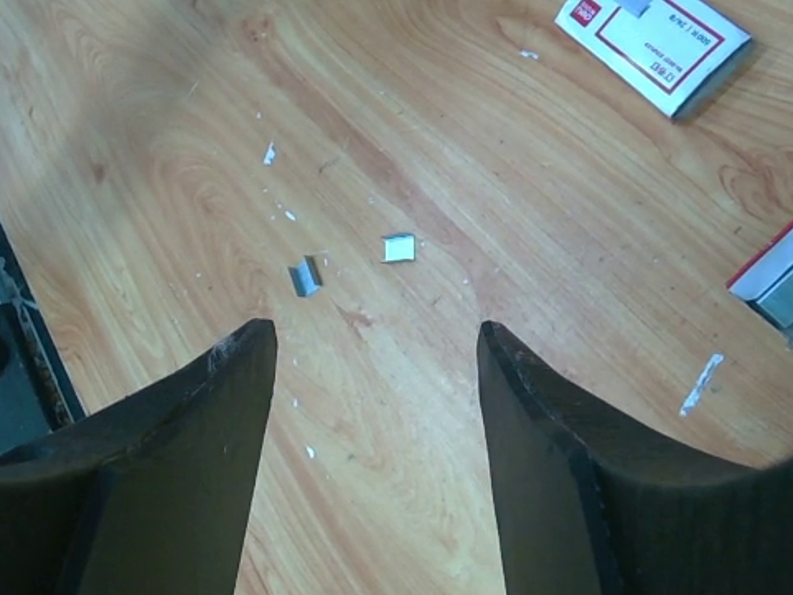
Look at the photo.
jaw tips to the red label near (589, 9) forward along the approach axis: 16.4 cm.
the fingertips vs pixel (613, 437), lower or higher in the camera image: Higher.
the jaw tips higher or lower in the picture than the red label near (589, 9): Lower.
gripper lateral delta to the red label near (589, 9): Right 8.3 cm.
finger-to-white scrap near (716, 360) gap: 14.5 cm.
